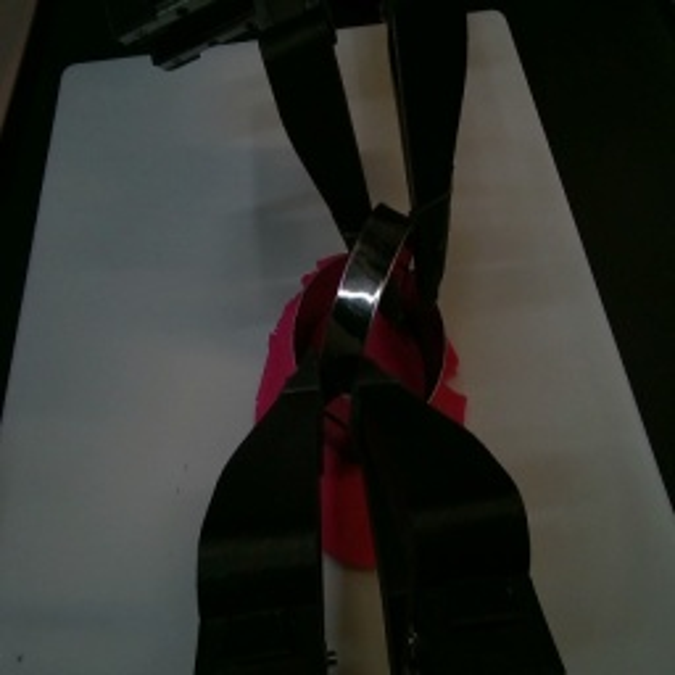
**is the white cutting board seen at 159,241 further away than 94 mm from cam
(yes/no)**
Yes

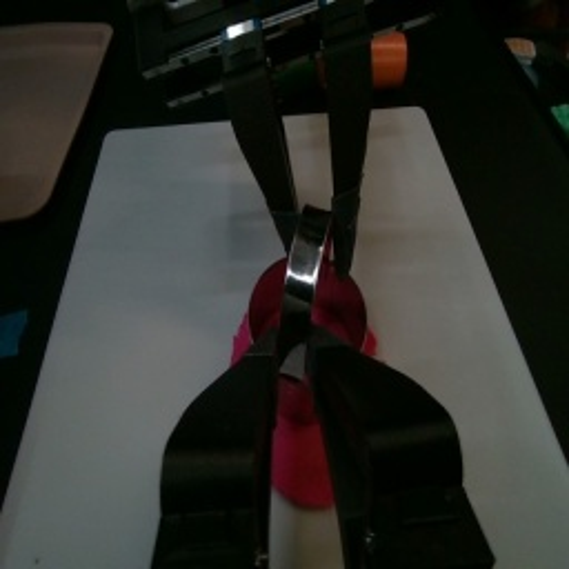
**is the spot at pixel 185,550 further away than 100 mm from cam
(yes/no)**
No

